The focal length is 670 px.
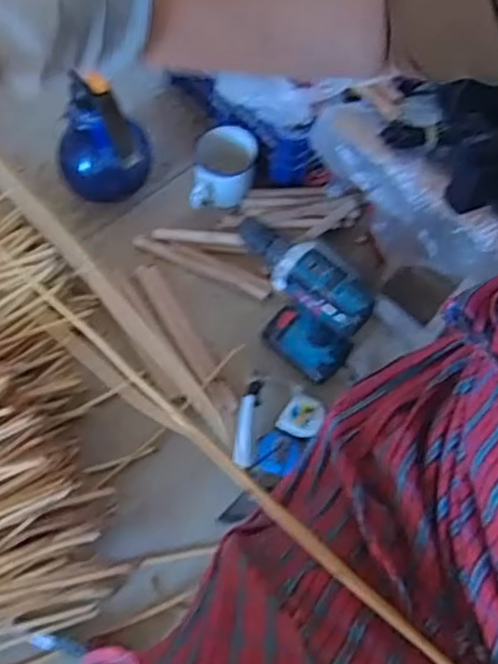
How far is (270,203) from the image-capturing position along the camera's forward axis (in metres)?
1.01

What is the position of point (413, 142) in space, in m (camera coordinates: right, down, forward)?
(0.170, -0.198, 0.713)

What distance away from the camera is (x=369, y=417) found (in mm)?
504

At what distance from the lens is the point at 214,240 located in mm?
990

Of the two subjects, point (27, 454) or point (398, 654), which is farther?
point (27, 454)

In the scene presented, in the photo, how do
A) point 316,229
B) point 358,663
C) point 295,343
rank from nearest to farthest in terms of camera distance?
point 358,663 < point 295,343 < point 316,229

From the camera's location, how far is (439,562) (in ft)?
1.41

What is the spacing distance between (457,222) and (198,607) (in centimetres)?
46.2

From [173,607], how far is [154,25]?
67.1cm

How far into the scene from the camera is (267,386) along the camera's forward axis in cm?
91.2

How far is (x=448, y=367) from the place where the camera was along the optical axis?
1.684ft

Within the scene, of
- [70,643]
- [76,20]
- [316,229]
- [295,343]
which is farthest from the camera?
[316,229]

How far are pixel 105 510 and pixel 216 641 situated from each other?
0.39 m

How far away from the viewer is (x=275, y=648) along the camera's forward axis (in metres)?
0.38

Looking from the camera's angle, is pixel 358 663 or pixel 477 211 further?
pixel 477 211

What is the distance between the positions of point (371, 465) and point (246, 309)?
51.1 centimetres

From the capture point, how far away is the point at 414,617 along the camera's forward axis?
16.35 inches

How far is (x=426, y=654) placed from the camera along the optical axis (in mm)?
396

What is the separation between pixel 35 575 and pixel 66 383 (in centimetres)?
23.9

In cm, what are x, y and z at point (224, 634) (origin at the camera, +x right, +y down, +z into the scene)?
(-1.5, 17.2, 39.4)

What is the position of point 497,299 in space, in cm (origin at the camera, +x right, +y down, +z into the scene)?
(14.4, -1.9, 40.7)

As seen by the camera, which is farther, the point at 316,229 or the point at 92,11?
the point at 316,229

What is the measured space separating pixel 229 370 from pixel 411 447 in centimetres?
48.6
